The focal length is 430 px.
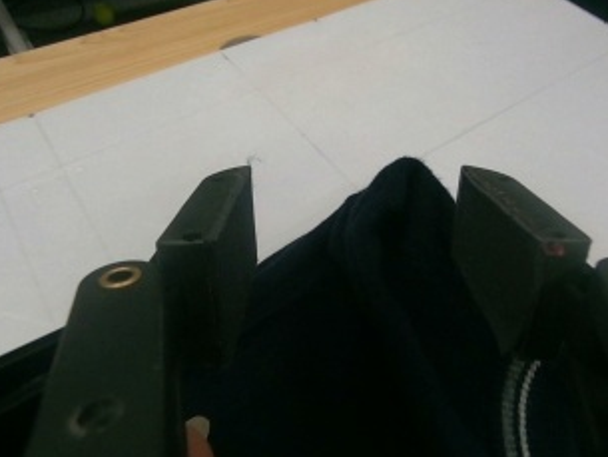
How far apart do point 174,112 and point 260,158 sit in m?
0.064

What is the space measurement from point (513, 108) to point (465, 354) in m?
0.185

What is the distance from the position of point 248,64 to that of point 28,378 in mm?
261

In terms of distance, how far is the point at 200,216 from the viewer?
3.46 inches

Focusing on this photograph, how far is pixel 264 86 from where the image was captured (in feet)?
0.920

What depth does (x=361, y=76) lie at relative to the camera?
29.0cm

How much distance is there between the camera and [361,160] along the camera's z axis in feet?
0.801

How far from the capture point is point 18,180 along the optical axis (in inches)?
9.03

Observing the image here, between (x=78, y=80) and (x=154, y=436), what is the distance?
0.311 metres

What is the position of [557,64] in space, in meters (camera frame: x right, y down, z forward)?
(0.186, -0.120, 0.305)

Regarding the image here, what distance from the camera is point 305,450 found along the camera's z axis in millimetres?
154

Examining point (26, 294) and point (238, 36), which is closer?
point (26, 294)

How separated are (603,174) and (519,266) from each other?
214 millimetres

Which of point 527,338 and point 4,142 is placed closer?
point 527,338

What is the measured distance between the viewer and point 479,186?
0.325 feet

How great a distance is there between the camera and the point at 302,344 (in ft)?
0.562

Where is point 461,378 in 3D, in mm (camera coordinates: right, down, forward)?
(59, 56, 159)

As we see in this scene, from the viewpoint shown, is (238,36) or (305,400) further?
(238,36)

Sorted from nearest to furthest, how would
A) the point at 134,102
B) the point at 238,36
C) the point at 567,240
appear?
the point at 567,240
the point at 134,102
the point at 238,36

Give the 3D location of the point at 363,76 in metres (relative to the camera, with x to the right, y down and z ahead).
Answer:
(0.041, -0.102, 0.290)

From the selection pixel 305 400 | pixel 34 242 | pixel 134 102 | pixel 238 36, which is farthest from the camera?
pixel 238 36

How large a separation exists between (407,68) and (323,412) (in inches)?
9.22

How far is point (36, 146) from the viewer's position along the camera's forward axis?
0.801 feet
